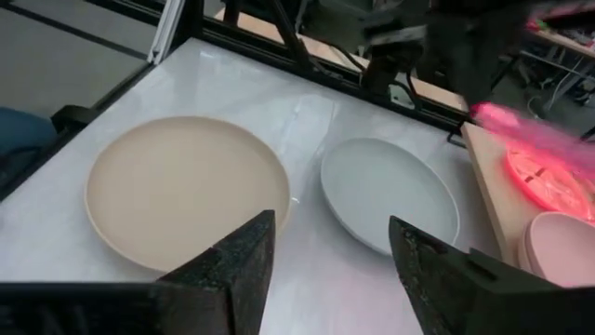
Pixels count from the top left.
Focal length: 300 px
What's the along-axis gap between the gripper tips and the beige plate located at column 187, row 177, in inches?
8.4in

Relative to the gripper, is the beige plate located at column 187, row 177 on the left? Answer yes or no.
yes

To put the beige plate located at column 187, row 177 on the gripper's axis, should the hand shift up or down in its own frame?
down

